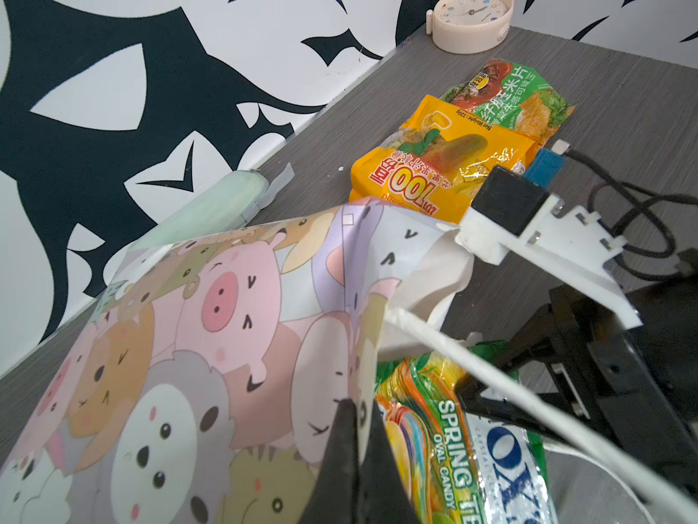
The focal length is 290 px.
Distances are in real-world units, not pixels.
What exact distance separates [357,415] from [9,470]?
264mm

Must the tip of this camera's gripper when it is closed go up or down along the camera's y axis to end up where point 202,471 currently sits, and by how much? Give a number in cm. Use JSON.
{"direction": "down", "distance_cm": 3.8}

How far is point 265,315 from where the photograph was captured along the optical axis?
0.488 ft

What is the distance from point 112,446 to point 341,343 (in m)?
0.146

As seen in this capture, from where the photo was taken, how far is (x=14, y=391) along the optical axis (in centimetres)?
33.2

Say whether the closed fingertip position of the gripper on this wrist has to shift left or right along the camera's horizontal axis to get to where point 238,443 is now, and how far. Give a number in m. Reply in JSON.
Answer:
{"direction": "left", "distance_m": 0.048}

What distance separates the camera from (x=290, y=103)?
1.492 feet

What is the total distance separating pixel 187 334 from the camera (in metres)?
0.171

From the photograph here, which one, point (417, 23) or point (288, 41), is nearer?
point (288, 41)

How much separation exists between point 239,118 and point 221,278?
12.49 inches

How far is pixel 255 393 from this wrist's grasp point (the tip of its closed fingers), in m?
0.057

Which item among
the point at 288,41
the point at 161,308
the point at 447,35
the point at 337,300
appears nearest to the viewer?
the point at 337,300

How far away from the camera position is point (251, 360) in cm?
14.1

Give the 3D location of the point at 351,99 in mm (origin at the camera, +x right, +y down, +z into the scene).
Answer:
(5, -246, 463)

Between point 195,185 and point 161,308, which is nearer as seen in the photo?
point 161,308

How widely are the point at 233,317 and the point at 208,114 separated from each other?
1.081 feet

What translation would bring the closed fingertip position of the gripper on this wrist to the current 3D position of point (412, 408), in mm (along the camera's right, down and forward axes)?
(46, 53, 123)

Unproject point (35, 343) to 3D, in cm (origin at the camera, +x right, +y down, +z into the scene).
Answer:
(-39.2, 9.5, 38.0)

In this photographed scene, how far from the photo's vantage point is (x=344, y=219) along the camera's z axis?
5.96 inches

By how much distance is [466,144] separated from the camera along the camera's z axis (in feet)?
0.969

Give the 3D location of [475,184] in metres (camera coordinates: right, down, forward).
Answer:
(0.125, -0.072, 0.284)

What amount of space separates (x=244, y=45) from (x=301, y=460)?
0.434 metres

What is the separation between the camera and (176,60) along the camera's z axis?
0.330 m

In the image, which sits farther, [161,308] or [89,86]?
[89,86]

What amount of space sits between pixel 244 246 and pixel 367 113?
1.112ft

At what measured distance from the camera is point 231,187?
365 millimetres

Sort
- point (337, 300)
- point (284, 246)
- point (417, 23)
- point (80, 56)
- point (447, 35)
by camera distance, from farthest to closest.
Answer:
1. point (417, 23)
2. point (447, 35)
3. point (80, 56)
4. point (284, 246)
5. point (337, 300)
